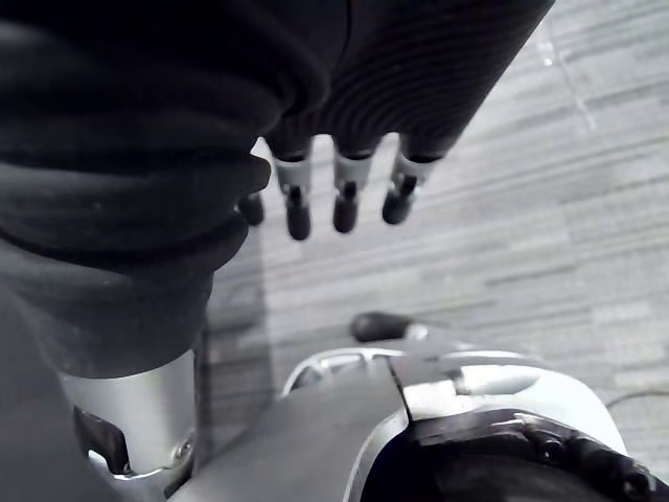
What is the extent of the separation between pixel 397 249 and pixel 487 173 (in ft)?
0.70

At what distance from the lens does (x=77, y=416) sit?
0.07 m

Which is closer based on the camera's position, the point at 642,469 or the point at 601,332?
the point at 642,469

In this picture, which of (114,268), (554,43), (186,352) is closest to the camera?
(114,268)

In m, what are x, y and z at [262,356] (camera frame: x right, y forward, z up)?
(-0.127, 0.634, -0.187)

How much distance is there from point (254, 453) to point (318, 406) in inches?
1.08

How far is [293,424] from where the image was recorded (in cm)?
10.5

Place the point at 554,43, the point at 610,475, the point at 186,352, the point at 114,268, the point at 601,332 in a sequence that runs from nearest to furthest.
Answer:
the point at 114,268, the point at 186,352, the point at 610,475, the point at 601,332, the point at 554,43

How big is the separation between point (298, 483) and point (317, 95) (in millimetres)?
90

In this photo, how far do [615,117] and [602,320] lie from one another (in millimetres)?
348

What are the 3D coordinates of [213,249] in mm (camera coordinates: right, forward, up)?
(-21, 60, 3)

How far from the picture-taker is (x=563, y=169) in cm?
54.9

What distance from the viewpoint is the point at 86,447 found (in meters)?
0.08

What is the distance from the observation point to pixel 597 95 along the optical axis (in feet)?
1.81

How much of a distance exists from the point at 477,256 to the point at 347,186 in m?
0.50

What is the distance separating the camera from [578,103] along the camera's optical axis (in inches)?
21.94

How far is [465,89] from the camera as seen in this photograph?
72 millimetres

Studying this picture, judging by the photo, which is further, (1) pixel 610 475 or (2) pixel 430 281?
(2) pixel 430 281

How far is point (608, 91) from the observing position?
1.794ft

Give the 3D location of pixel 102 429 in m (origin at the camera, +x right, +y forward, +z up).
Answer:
(-0.053, 0.075, -0.040)

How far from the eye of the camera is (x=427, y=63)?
6.1 centimetres

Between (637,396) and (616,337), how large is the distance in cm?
8.9
